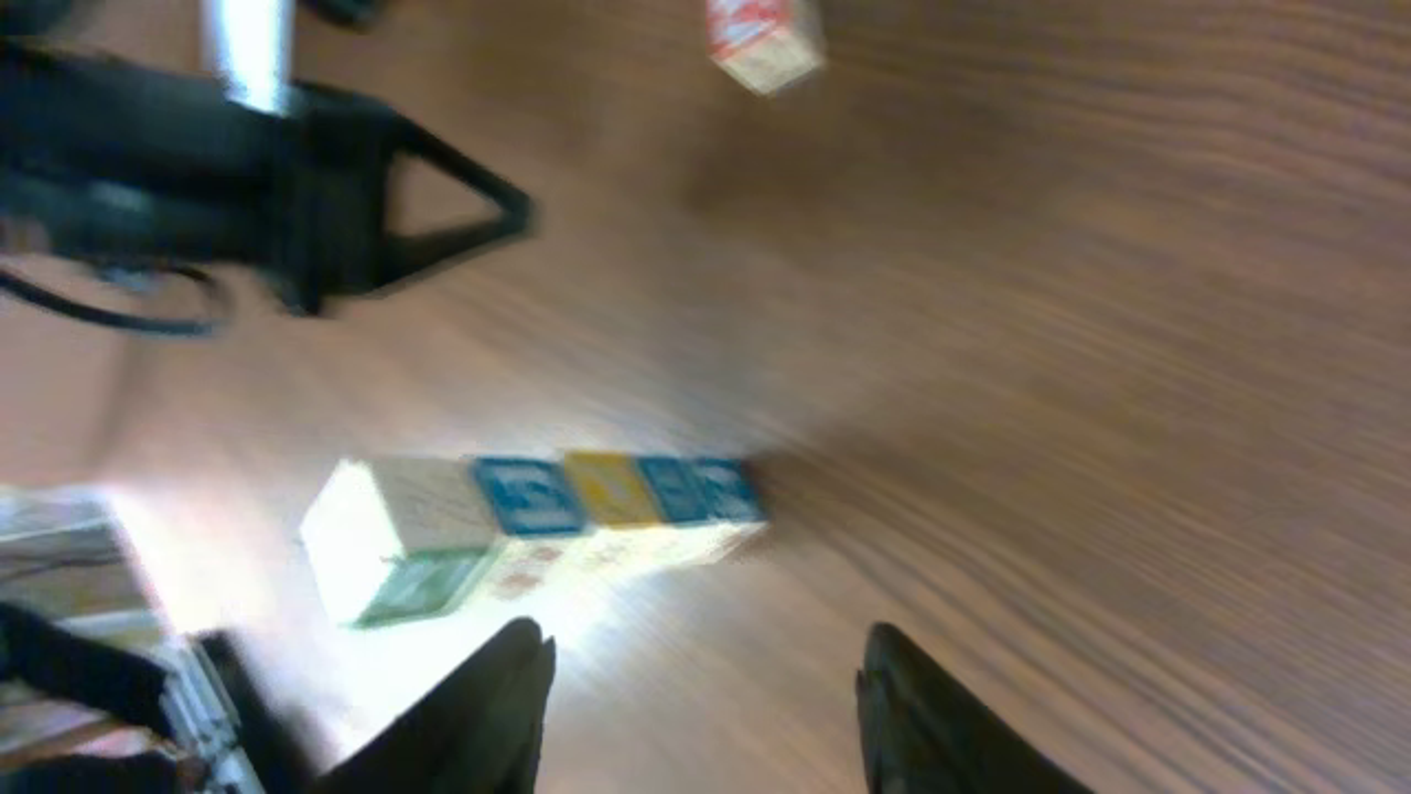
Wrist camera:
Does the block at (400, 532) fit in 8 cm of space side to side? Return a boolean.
true
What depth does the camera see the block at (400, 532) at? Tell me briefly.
Looks like 16.3 cm.
